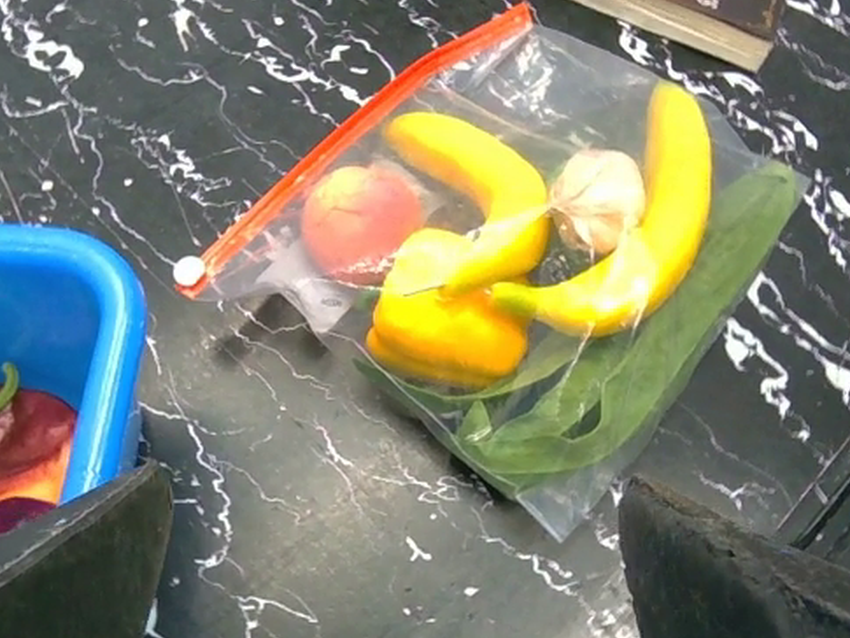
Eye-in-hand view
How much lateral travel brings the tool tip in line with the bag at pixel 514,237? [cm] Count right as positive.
5.4

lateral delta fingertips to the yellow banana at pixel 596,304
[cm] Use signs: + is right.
9.0

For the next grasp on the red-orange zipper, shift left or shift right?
right

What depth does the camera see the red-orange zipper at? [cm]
43.2

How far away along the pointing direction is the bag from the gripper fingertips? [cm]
20.0

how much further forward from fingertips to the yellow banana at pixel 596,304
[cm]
17.0

